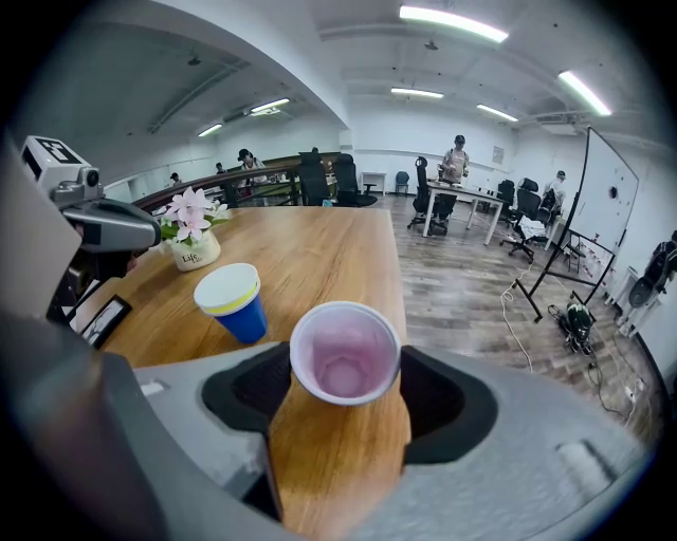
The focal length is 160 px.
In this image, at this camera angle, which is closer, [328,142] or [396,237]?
[396,237]

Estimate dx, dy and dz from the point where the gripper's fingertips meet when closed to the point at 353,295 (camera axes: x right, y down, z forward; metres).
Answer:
(0.025, -0.003, 0.161)

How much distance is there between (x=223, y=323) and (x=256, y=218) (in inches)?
25.69

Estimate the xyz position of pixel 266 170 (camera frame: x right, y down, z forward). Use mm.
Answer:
(-728, -905, 1296)

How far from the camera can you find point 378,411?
12.6 centimetres

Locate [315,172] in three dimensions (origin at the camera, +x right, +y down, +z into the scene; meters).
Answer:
(-0.350, -1.202, 1.869)

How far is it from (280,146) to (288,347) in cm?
626.2

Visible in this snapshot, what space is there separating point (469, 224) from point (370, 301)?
353.4 cm

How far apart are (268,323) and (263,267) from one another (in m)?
0.162

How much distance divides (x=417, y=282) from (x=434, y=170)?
4829 mm

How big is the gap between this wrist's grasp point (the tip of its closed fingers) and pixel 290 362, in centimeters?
3.4

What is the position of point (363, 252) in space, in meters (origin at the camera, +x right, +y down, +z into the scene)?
(0.051, -0.035, 0.391)

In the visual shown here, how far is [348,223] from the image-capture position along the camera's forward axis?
57.4 centimetres

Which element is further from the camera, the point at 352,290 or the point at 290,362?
the point at 352,290

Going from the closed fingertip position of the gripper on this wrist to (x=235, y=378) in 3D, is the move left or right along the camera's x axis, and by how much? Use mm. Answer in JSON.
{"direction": "left", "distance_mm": 32}

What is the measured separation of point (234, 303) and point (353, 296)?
17.9cm

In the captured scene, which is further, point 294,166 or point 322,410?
point 294,166

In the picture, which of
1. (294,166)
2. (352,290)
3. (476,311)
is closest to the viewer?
(352,290)

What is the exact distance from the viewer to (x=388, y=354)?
93 millimetres

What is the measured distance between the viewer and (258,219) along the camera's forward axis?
0.656 meters

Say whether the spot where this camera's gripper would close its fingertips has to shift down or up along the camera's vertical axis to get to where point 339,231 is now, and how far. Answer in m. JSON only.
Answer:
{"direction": "up", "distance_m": 0.163}

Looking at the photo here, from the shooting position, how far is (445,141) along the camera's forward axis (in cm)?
363.6

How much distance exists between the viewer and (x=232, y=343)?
0.600 ft

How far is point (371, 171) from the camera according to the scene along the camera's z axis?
4.794 meters

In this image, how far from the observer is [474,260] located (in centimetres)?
174.1

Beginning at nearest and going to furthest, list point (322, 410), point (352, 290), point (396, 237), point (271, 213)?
1. point (322, 410)
2. point (352, 290)
3. point (271, 213)
4. point (396, 237)

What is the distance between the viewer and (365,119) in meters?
3.838
